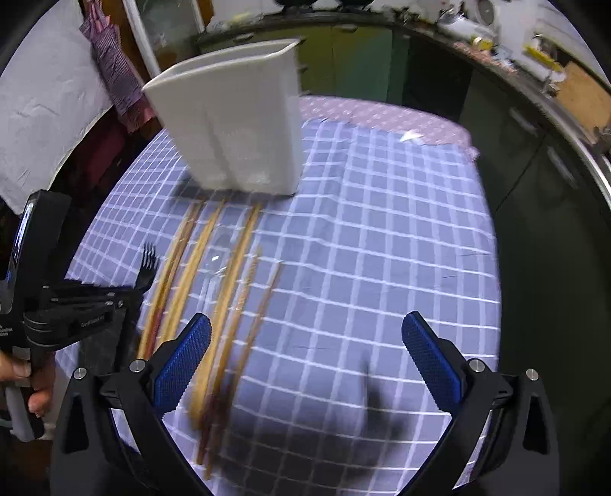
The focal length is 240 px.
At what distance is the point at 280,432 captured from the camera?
148 millimetres

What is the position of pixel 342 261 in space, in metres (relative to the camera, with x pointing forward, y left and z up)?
(0.214, -0.036, -0.008)

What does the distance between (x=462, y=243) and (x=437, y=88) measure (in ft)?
3.393

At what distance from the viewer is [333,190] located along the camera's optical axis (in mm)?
253

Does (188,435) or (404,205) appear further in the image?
(404,205)

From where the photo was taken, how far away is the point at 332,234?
22.9cm

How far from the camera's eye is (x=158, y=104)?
158mm

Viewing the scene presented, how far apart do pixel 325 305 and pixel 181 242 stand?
0.173m

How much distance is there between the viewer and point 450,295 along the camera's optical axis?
18.7 centimetres

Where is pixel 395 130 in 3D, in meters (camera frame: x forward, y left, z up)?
(0.306, -0.139, 0.186)

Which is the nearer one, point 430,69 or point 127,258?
point 127,258

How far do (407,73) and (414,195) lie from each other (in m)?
1.322

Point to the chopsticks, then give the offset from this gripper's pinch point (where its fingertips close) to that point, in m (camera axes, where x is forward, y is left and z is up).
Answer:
(229, 289), offset (0.081, 0.070, 0.001)

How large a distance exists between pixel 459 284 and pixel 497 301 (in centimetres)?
5.2

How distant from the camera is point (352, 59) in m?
1.157

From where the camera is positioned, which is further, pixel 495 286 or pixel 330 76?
pixel 330 76

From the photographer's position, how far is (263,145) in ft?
0.642

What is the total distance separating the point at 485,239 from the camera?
0.208 m
